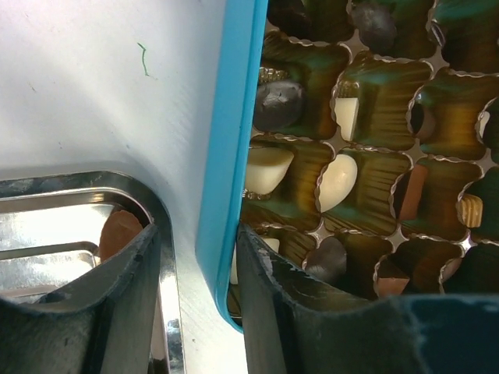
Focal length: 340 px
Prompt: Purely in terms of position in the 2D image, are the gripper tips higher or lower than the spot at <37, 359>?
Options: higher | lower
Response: higher

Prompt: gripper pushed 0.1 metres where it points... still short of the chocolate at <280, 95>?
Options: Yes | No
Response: No

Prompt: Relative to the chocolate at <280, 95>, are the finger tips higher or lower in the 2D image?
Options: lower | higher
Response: lower

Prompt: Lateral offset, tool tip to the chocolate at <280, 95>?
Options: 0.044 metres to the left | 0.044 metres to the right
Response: 0.044 metres to the right

